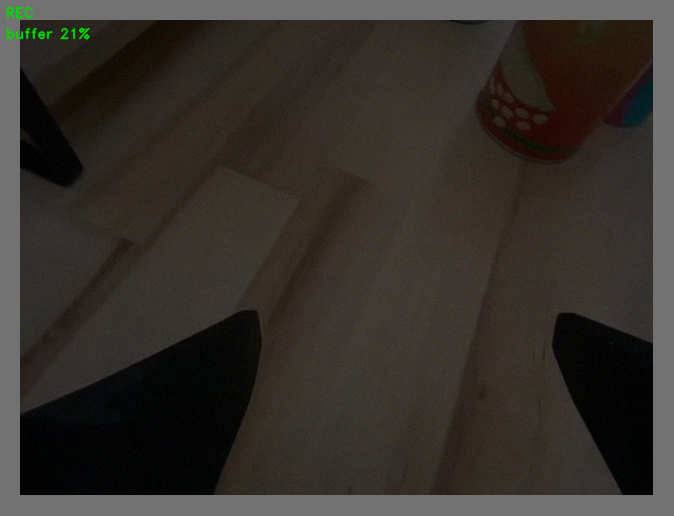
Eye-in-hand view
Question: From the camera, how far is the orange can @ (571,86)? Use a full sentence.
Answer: Relative to the camera, the orange can @ (571,86) sits at a depth of 6.9in.

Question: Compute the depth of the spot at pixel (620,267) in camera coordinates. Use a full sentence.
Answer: Relative to the camera, the spot at pixel (620,267) sits at a depth of 7.9in.

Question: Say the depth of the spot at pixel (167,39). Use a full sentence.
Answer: The spot at pixel (167,39) appears at a camera distance of 9.5in.

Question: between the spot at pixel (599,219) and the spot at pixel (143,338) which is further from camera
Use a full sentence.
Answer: As for the spot at pixel (599,219) and the spot at pixel (143,338), the farther away is the spot at pixel (599,219).

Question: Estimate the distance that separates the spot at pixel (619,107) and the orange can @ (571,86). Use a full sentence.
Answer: The distance separating the spot at pixel (619,107) and the orange can @ (571,86) is roughly 3.9in.

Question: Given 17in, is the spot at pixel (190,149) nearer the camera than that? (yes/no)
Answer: yes

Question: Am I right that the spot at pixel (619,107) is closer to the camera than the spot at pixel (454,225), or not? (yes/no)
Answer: no

